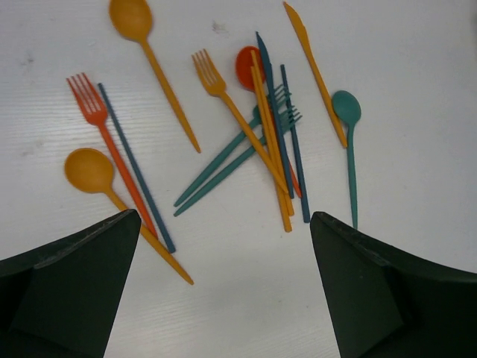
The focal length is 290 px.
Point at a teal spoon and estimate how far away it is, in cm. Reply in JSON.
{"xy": [346, 107], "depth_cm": 35.1}
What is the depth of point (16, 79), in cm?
27.4
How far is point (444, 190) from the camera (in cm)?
39.0
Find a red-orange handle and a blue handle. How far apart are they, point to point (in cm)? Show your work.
Red-orange handle: at (130, 183), depth ≈ 29.1 cm
Blue handle: at (162, 229), depth ≈ 29.9 cm
Difference across the image ≈ 5.7 cm
Depth difference = 29.9 - 29.1 = 0.8 cm
Total distance = sqrt(difference across the image^2 + depth difference^2) = sqrt(5.7^2 + 0.8^2) = 5.8 cm
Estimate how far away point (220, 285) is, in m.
0.314
